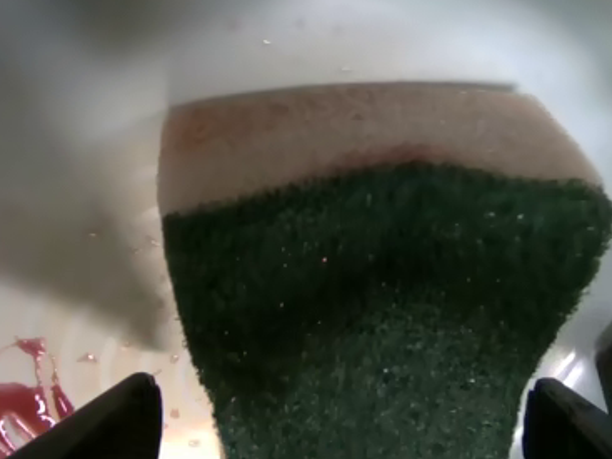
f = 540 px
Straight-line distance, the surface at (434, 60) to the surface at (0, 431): 11 cm.
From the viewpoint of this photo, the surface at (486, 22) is 8 cm away.
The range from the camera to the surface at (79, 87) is 8 cm.
